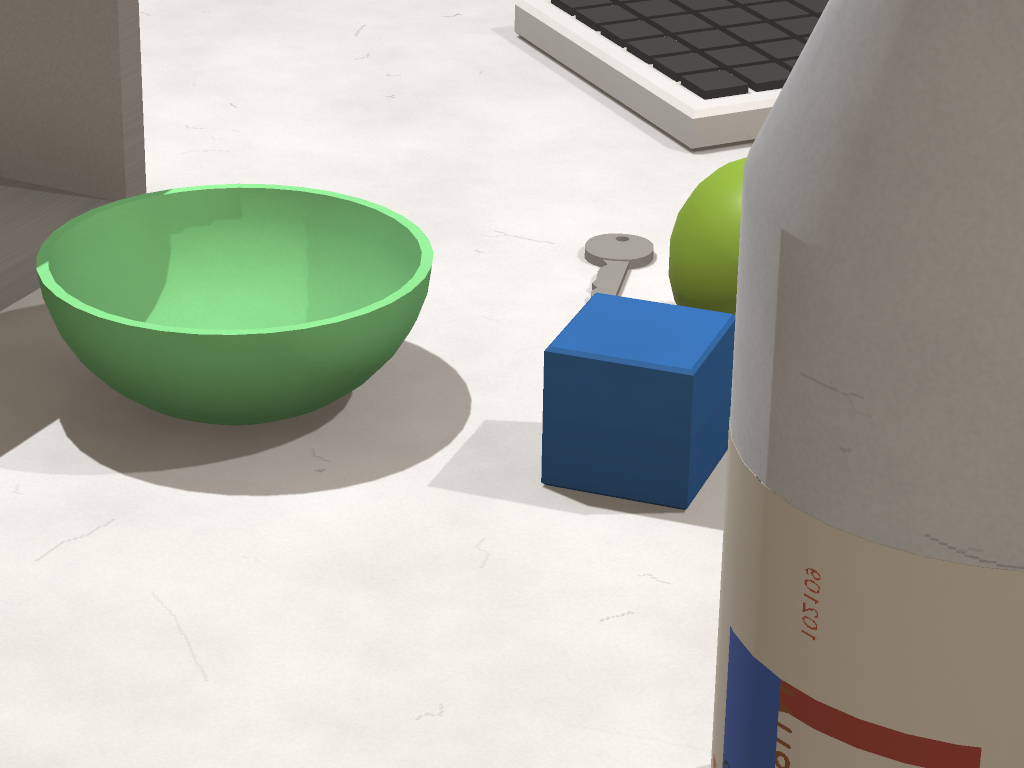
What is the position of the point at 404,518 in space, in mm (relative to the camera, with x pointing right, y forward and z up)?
(-26, 678, -32)

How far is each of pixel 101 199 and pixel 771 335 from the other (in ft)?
1.649

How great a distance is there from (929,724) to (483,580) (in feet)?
0.982

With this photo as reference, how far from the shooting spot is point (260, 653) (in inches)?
24.41

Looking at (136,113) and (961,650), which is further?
(136,113)

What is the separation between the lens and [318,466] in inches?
27.65

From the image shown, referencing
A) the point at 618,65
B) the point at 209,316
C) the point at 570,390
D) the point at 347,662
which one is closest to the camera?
the point at 347,662

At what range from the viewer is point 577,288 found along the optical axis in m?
0.806

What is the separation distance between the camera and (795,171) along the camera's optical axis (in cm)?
35.0

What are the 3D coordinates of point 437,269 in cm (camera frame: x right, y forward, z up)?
(-2.1, 81.7, 3.3)

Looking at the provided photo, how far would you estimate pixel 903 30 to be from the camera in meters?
0.339

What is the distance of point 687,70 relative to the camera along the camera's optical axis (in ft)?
3.048

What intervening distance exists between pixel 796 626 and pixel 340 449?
1.163ft

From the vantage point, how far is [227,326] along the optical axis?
76.5 centimetres

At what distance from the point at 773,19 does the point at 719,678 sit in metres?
0.614

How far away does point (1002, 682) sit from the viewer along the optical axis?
35.2cm

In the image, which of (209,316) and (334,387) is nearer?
(334,387)
